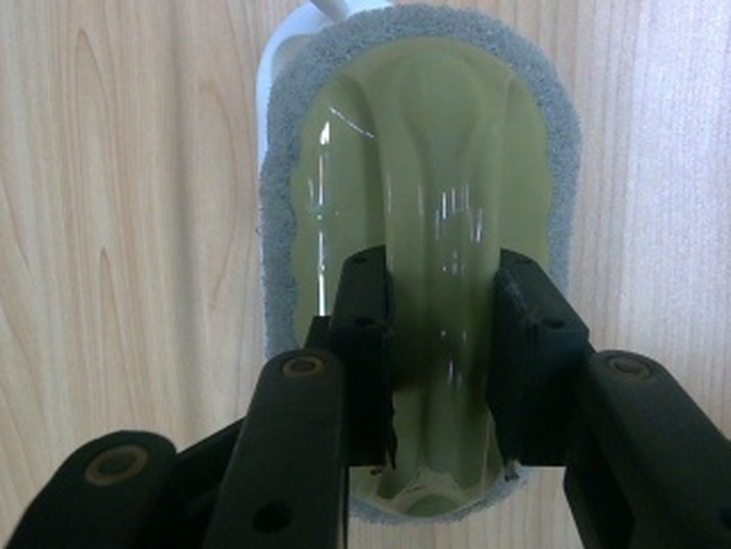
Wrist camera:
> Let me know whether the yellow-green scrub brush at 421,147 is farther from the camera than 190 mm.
nope
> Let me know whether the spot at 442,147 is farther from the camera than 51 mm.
yep
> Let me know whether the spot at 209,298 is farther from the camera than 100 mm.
yep
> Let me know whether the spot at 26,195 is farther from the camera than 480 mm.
nope
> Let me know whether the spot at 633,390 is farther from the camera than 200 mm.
nope
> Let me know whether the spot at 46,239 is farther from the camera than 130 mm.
yep
